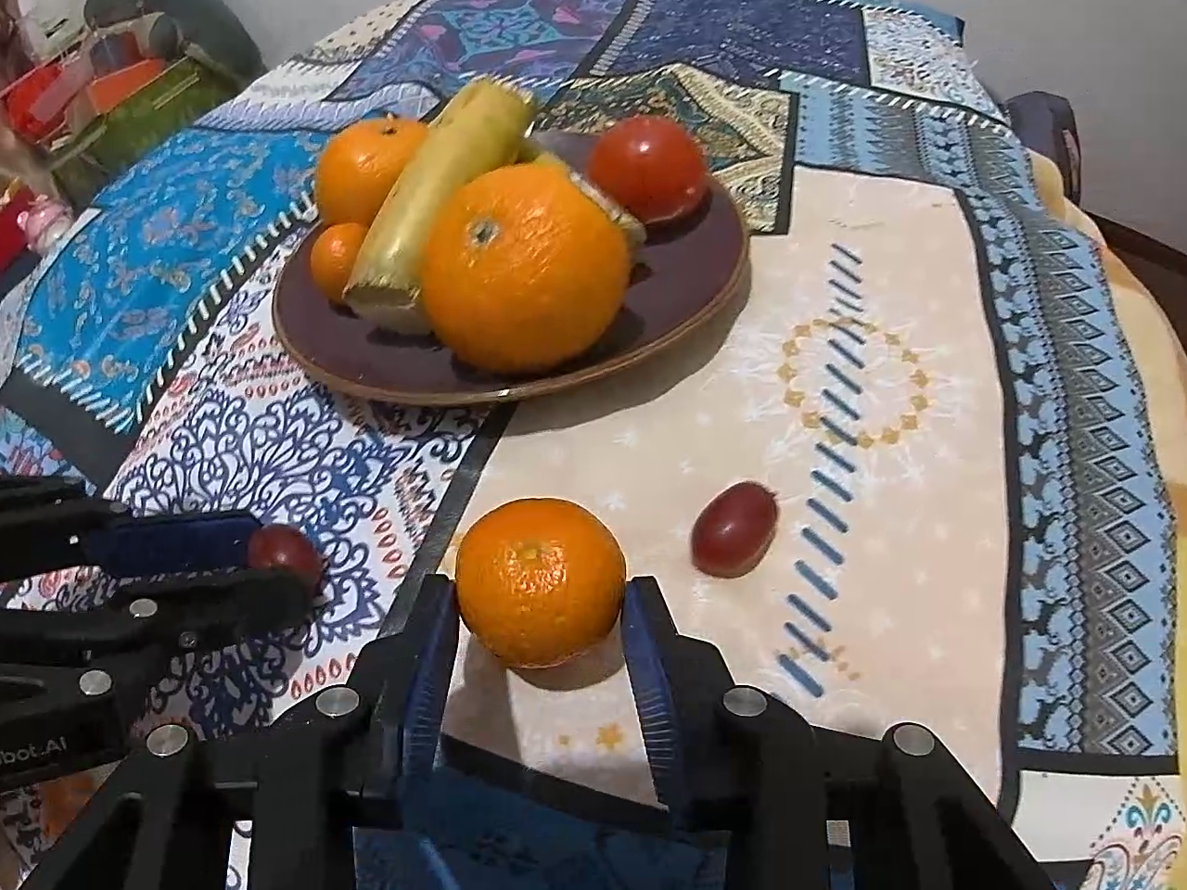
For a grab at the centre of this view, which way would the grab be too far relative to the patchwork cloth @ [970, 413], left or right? Left.
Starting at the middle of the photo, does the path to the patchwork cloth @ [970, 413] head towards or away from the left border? Away from.
